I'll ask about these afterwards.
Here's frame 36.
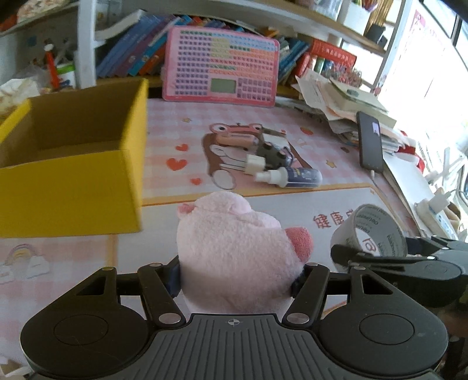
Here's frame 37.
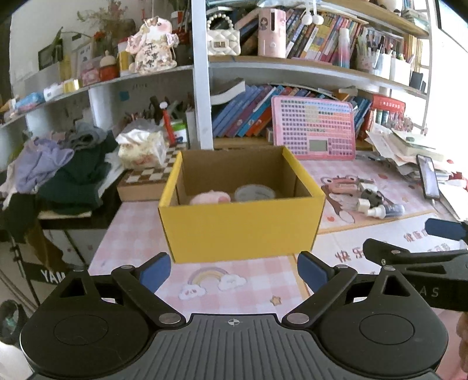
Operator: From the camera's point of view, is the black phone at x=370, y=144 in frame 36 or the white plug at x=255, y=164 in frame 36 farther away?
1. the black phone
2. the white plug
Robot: 1. the black phone
